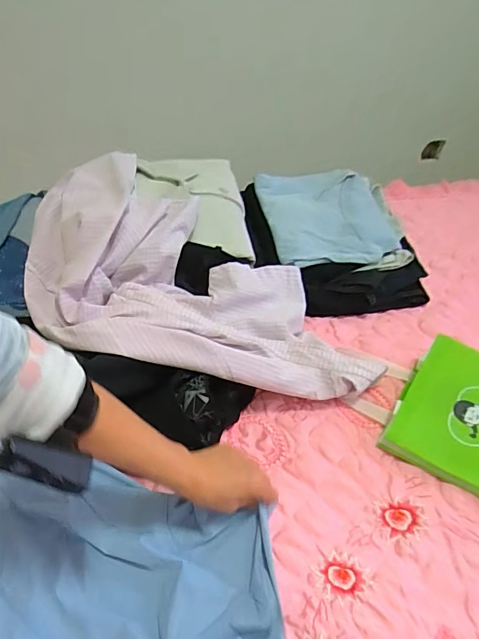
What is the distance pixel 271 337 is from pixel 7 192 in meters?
0.837

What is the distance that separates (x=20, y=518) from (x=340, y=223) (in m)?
0.777

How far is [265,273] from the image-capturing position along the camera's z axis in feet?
2.524

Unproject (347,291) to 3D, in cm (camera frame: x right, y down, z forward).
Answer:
(18.2, -2.8, 86.2)

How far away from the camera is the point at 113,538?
44.1 cm

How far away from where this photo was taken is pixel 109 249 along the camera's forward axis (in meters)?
0.680

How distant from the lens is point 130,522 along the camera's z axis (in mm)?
460

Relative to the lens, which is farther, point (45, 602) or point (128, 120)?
point (128, 120)

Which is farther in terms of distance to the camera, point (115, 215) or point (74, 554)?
point (115, 215)

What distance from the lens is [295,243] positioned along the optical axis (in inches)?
34.92

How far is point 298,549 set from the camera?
0.501 meters

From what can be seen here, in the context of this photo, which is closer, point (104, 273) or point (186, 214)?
point (104, 273)

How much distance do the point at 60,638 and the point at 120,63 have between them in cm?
87.9

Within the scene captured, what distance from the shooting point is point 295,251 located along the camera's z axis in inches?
34.46

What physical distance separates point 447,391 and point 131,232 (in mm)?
525

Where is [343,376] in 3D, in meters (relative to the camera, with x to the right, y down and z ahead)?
(0.144, 0.096, 0.655)

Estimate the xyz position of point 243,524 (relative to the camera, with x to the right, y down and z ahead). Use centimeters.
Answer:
(0.5, 24.0, 45.4)

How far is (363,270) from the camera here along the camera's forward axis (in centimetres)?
88.8

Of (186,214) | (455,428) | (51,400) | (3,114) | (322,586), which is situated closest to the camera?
(51,400)

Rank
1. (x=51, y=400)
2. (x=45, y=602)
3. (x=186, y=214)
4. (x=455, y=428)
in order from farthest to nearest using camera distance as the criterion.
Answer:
(x=186, y=214) > (x=455, y=428) > (x=45, y=602) > (x=51, y=400)

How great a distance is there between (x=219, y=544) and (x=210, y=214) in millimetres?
564

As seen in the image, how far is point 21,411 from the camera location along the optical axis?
28.0 cm

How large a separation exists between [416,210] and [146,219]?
67.6 cm
